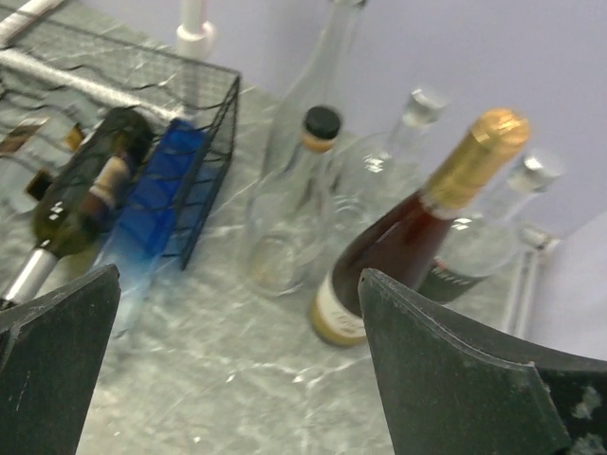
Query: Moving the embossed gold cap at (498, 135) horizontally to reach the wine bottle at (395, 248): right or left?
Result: Left.
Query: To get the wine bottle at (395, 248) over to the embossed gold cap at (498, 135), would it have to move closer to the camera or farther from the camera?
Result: Closer.
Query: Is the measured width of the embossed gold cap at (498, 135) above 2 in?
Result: No.
